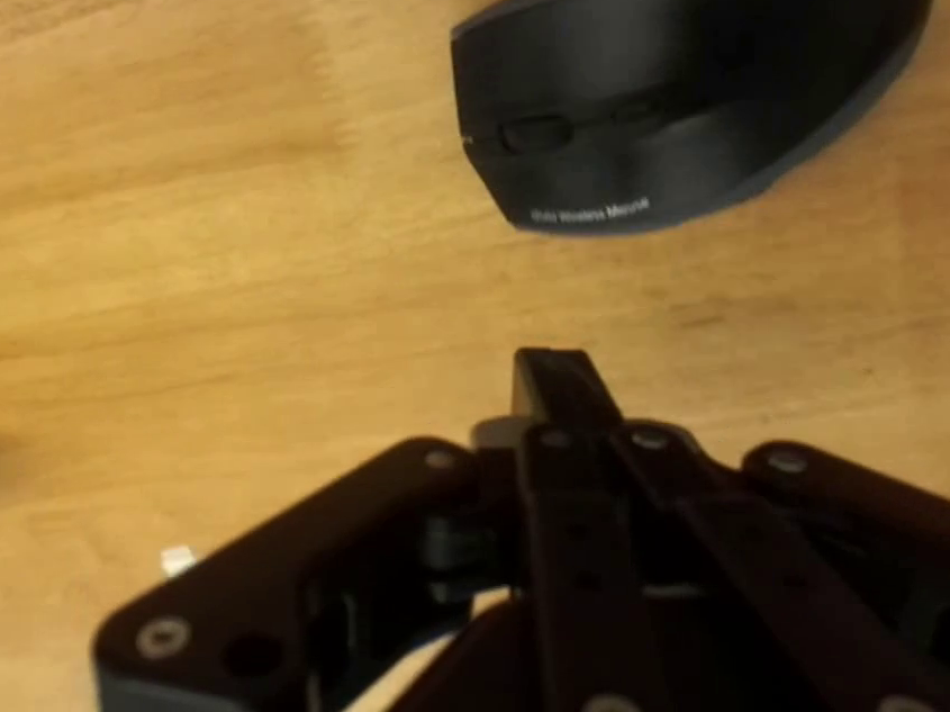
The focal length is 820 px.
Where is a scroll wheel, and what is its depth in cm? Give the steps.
Pixel: (536, 134)
Opposite edges: (500, 139), (572, 130)
Size in the image = sqrt((572 - 500)^2 + (139 - 130)^2) = 73 px
Real size: about 1.6 cm
Distance = focal length * real size / size in the image = 820 * 1.6 / 73 = 18.0 cm
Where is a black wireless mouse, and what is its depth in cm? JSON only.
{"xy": [667, 72], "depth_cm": 17.0}
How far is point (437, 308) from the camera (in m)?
0.24
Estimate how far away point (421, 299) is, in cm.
24.4
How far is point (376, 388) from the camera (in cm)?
26.2
